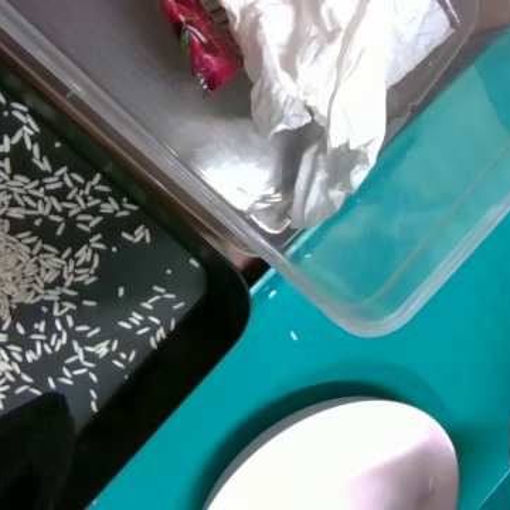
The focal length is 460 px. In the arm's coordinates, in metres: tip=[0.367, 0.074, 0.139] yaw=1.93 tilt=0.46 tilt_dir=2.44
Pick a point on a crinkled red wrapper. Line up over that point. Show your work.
Crinkled red wrapper: pixel (206, 44)
Going straight down, the gripper lands at: (171, 259)
Gap right in the picture ≈ 0.008 m
Gap up in the picture ≈ 0.090 m
Picture right, in the arm's axes = (cos(yaw), sin(yaw)) = (cos(1.93), sin(1.93)) = (-0.352, 0.936)
Picture up, in the arm's axes = (-sin(yaw), cos(yaw)) = (-0.936, -0.352)
Move = gap right × picture right + gap up × picture up = 0.008 × (-0.352, 0.936) + 0.090 × (-0.936, -0.352) = (-0.087, -0.024) m
New position = tip + move = (0.367, 0.074) + (-0.087, -0.024) = (0.280, 0.050) m
Length of the move = √((-0.087)² + (-0.024)²) = 0.090 m
Lined up before the move (within 0.02 m)? 0.090 ≥ 0.02, so no
